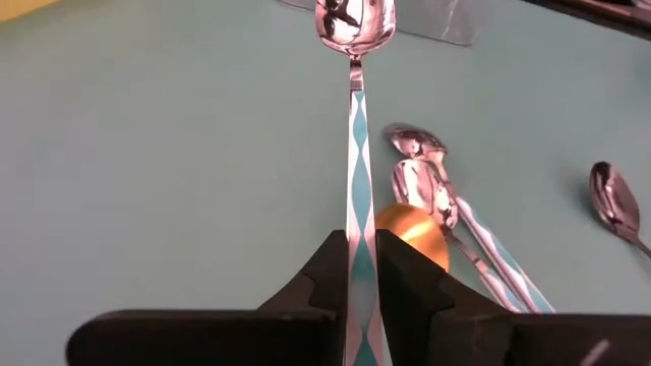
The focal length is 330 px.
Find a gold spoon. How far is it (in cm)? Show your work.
Location: (405, 219)
Opposite edges: (384, 208), (448, 249)
Span in pixels = √((448 − 384)² + (249 − 208)²) = 76 px
Physical span ≈ 3.8 cm
Distance from the camera = focal length × physical span ÷ span in pixels = 330 × 3.8 ÷ 76 = 16.5 cm
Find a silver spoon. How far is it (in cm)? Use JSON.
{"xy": [613, 199], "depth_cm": 22.0}
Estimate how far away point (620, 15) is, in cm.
45.6
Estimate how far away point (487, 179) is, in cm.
23.1
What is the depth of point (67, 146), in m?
0.19
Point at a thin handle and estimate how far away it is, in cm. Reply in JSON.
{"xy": [512, 272], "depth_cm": 18.5}
